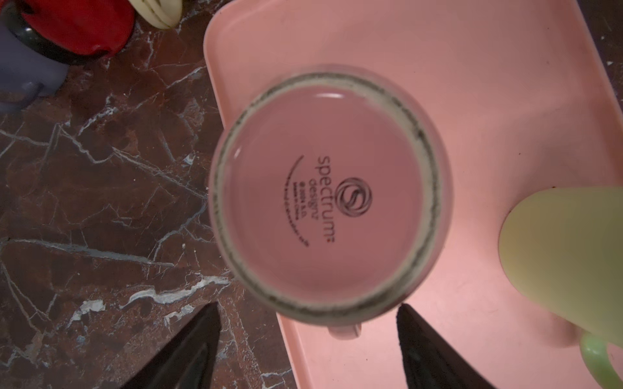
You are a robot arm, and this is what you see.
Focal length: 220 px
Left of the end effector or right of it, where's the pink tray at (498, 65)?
Right.
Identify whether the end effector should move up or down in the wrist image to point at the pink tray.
Up.
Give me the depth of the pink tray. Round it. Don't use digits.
Seven inches.
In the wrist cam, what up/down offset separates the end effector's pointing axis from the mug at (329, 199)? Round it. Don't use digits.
Two inches up.
